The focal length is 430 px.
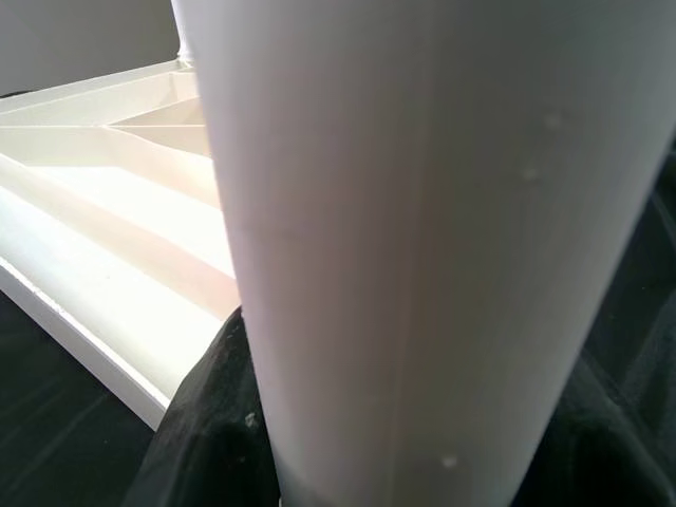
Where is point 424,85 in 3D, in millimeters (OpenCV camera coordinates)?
(9, -17, 43)

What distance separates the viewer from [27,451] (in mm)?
167

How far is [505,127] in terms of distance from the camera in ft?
0.146

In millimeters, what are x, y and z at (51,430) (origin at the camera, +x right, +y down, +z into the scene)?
(-119, 75, 175)

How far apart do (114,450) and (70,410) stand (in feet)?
0.104

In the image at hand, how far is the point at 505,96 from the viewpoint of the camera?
1.71 inches

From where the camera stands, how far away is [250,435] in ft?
0.194

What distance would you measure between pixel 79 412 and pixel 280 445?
0.528ft

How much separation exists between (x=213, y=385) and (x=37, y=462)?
15.6 cm

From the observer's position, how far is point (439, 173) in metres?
0.047

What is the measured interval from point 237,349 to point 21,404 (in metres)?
0.172

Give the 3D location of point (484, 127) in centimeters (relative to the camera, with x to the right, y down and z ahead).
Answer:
(1.5, -1.3, 4.5)

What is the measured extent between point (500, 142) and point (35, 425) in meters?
0.210

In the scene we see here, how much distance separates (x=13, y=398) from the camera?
0.595ft

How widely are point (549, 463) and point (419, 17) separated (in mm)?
60

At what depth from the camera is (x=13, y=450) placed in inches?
6.56

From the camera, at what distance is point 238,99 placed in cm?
5.2

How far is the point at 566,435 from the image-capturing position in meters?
0.059
